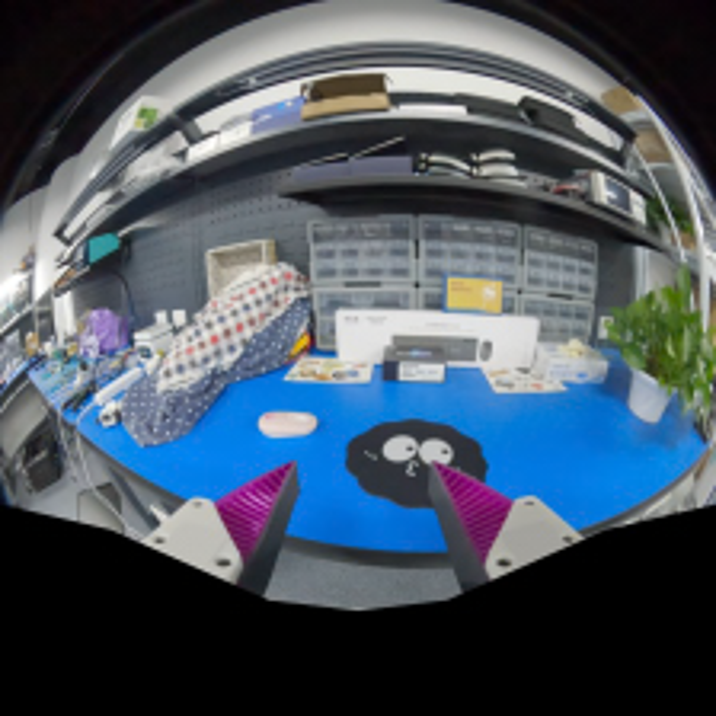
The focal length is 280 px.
How far into the scene is the blue worktop at (x=193, y=449), counting from the camera? Roughly is fine.

412 mm

